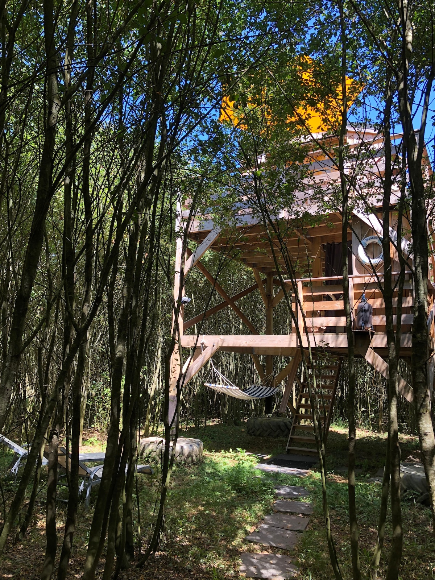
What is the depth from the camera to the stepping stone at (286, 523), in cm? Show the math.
Edges: (264, 517), (307, 525)
Physical size across the line of sight ≈ 34.1 cm
Apparent size = sqrt((307 - 264)^2 + (525 - 517)^2) = 44 px
Focal length ≈ 430 px
Distance = focal length * physical size / apparent size = 430 * 34.1 / 44 = 333.2 cm
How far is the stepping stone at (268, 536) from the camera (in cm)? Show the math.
Edges: (247, 535), (294, 546)
Physical size across the line of sight ≈ 34.4 cm
Apparent size = sqrt((294 - 247)^2 + (546 - 535)^2) = 48 px
Distance = focal length * physical size / apparent size = 430 * 34.4 / 48 = 308.2 cm
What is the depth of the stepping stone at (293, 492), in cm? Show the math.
Edges: (275, 492), (309, 492)
Physical size across the line of sight ≈ 32.9 cm
Apparent size = 309 - 275 = 34 px
Distance = focal length * physical size / apparent size = 430 * 32.9 / 34 = 416.1 cm
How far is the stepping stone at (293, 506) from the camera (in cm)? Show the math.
Edges: (273, 505), (313, 508)
Physical size across the line of sight ≈ 34.4 cm
Apparent size = sqrt((313 - 273)^2 + (508 - 505)^2) = 40 px
Distance = focal length * physical size / apparent size = 430 * 34.4 / 40 = 369.8 cm
